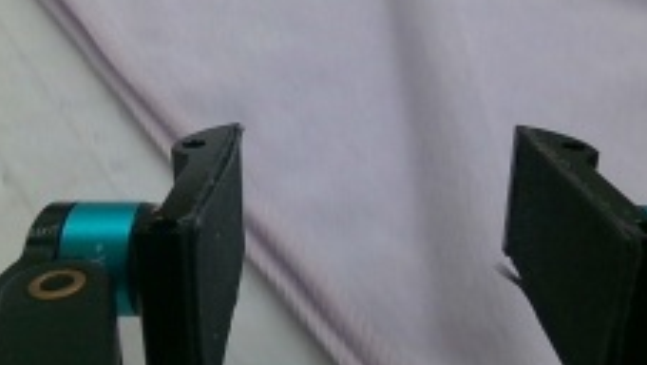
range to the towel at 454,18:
258 mm
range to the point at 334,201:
174 mm
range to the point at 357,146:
190 mm
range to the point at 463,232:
179 mm
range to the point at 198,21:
208 mm
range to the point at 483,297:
165 mm
